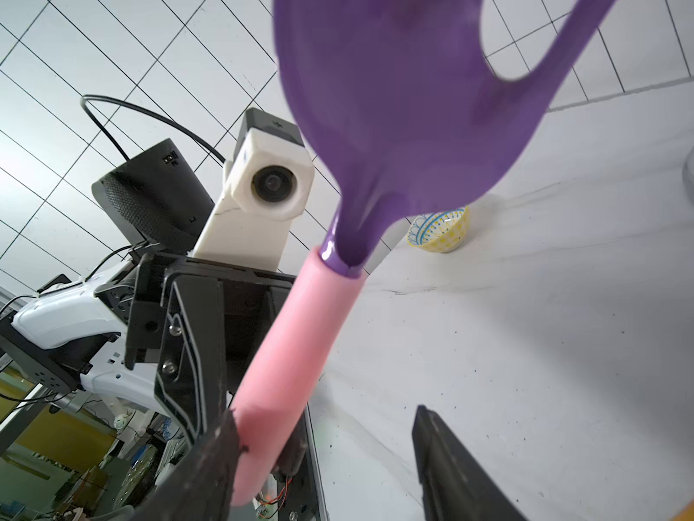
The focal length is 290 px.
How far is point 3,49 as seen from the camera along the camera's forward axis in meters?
0.476

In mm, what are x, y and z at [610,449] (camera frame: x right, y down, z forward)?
(206, 139, 241)

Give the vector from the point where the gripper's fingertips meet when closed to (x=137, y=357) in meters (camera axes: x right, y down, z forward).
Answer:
(-0.121, 0.004, 0.073)

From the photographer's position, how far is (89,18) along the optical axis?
0.494m

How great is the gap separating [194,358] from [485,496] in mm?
109

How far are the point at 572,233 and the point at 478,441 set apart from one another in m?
0.274

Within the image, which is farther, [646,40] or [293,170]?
[646,40]

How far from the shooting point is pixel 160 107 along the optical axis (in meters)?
0.561

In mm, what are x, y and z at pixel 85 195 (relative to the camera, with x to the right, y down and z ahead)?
(-538, -124, 566)

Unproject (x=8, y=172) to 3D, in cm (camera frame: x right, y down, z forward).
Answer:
(-65.7, -15.9, 52.4)

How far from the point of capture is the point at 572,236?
396 mm

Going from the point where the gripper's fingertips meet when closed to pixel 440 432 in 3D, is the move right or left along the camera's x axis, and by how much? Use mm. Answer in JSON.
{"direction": "right", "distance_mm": 32}

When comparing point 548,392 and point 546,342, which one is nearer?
point 548,392

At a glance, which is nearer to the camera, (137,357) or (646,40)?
(137,357)

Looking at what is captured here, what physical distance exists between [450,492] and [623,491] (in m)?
0.247

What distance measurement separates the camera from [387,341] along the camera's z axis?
0.516 meters

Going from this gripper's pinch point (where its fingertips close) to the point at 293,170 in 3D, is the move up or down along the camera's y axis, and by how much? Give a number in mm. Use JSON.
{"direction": "up", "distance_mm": 93}

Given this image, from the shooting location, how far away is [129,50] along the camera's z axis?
521 millimetres

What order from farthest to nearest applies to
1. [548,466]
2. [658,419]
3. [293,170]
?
1. [548,466]
2. [658,419]
3. [293,170]

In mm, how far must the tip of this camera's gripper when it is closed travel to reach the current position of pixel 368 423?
377

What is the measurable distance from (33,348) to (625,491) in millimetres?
599

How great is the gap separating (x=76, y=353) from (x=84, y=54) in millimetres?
506

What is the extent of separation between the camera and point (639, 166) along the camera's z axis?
0.394m

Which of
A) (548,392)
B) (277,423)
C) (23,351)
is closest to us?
(277,423)

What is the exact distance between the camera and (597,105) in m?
0.533

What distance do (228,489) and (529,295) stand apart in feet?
1.312

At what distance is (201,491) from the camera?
0.066 meters
